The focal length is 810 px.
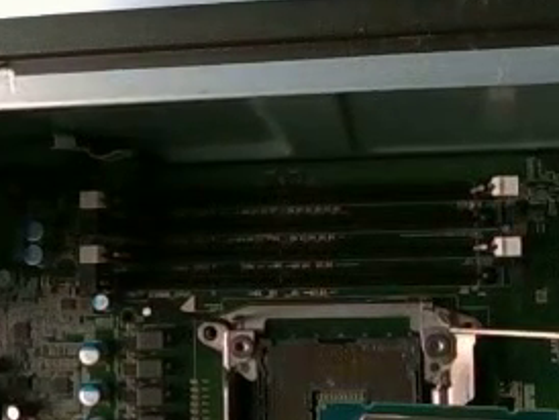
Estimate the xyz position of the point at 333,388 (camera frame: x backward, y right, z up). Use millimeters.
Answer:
(-292, 19, -64)

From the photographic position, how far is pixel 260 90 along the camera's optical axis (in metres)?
0.154

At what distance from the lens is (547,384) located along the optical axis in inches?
11.20

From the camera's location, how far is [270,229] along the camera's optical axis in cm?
30.1

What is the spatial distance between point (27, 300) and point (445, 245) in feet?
0.525

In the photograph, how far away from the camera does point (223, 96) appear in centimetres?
15.6

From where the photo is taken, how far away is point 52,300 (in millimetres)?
311

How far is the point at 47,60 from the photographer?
160mm

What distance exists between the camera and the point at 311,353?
0.963 ft

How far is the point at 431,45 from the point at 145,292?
0.185 m

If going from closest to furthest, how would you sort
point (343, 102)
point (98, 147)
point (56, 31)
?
point (56, 31) → point (343, 102) → point (98, 147)

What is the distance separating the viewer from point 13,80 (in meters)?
0.160

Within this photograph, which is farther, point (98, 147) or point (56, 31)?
point (98, 147)

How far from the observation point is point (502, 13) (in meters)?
0.147

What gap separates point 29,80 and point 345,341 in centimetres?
16.8

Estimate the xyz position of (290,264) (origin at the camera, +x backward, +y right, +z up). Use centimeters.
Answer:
(-29.8, 0.4, -2.0)

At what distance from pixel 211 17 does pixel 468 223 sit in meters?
0.161

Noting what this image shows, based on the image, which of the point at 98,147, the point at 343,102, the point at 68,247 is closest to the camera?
the point at 343,102

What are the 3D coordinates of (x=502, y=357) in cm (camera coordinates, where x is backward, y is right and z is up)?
(-28.7, 7.9, -5.2)

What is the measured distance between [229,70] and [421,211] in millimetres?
153

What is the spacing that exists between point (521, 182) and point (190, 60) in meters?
0.171
